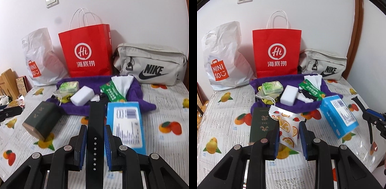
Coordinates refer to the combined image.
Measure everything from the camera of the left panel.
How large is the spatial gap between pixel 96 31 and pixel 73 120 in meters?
0.374

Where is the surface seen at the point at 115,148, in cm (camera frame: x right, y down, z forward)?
(1.8, 4.4, 7.7)

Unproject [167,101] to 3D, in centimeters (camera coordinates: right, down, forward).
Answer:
(28.5, 2.3, 33.7)

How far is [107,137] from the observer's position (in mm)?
95

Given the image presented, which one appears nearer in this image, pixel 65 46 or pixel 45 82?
pixel 65 46

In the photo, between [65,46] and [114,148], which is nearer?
[114,148]

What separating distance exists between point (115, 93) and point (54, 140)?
26.0 centimetres

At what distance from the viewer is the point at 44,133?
278mm

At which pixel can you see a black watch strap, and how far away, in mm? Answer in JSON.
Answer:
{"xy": [95, 138], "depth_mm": 113}

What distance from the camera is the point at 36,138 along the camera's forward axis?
293mm

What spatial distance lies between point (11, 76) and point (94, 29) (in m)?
0.927

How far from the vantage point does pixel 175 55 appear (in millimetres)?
349

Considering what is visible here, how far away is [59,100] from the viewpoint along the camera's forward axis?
0.409 m

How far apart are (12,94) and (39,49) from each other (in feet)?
2.523

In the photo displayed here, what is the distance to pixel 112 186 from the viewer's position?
157 millimetres

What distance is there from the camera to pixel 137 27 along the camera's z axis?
1.417 ft

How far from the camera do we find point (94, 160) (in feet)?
0.315

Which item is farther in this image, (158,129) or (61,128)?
(61,128)
